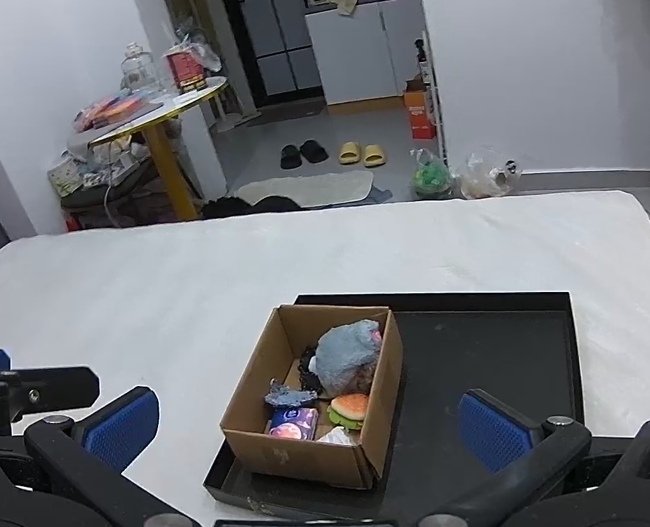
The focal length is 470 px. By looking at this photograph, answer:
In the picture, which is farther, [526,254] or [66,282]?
[66,282]

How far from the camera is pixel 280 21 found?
9.420 ft

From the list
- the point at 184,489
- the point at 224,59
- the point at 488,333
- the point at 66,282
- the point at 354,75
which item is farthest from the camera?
the point at 224,59

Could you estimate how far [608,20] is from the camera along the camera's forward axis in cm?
117.9

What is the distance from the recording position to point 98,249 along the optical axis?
1036mm

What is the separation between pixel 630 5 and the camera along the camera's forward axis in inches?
44.01

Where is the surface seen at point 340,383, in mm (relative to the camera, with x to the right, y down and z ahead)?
(17, 124, 475)

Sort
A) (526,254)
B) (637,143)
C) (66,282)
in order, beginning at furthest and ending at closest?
(637,143) → (66,282) → (526,254)

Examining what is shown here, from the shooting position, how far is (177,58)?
3.817ft

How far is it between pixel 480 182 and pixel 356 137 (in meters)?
0.977

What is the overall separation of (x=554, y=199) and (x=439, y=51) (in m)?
0.878

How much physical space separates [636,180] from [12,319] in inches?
78.86

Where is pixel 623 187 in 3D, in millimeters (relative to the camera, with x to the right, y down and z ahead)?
(1120, -290, 1484)

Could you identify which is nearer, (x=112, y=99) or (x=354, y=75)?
(x=112, y=99)

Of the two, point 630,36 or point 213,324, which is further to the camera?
point 630,36

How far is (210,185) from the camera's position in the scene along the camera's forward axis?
2019 millimetres

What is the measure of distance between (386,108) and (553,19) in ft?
4.721

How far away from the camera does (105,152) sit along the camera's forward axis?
5.187ft

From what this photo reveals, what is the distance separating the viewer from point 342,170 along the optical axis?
6.767ft

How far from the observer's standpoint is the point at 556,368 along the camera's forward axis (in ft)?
1.567

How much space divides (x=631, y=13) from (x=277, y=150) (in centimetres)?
186.4

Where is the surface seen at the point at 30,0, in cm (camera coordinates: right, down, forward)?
(-109.0, -100.9, 129.7)

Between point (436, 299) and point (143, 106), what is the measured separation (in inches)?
40.38
